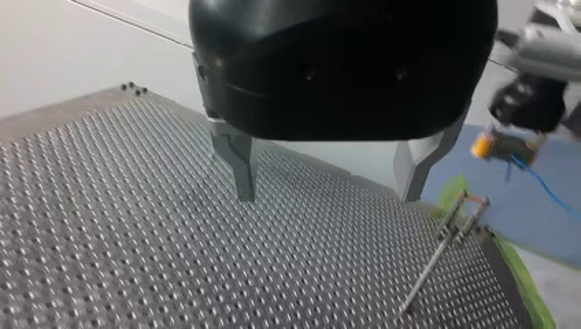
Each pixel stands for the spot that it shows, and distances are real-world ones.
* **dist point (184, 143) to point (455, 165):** 0.779 meters.
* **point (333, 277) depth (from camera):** 0.514 meters.
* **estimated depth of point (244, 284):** 0.444 meters.
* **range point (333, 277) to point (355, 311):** 0.056 meters.
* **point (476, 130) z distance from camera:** 1.253 meters.
